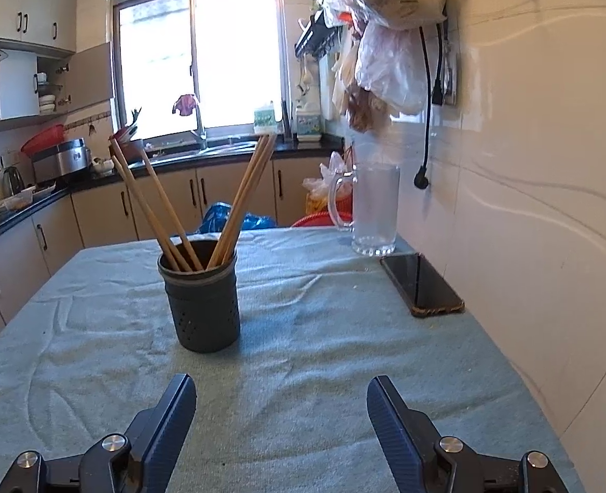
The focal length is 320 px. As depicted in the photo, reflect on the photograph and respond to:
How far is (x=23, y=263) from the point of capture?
0.94m

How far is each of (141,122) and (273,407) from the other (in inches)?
83.75

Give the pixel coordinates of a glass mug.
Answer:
(372, 210)

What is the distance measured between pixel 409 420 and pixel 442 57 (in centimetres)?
70.9

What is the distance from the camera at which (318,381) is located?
283 millimetres

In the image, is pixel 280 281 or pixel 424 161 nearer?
pixel 280 281

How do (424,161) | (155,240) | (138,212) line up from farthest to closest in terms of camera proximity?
1. (138,212)
2. (424,161)
3. (155,240)

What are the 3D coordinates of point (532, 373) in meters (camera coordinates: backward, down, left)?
(-0.377, 0.180, -0.369)

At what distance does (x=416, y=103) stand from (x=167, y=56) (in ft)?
6.07

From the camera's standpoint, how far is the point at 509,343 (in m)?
0.45

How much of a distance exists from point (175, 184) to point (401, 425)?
1.55 metres

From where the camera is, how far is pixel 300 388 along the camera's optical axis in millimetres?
275

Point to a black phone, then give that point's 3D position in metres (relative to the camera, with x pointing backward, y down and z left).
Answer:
[422,283], at (-0.436, 0.049, -0.172)

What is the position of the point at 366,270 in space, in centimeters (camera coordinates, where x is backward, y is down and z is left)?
(-48.8, 3.6, -9.8)

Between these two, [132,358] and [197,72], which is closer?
[132,358]

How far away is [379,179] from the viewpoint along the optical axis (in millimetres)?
498

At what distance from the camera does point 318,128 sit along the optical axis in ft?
5.95

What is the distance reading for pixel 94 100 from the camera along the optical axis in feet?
5.36

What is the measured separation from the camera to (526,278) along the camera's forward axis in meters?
0.41
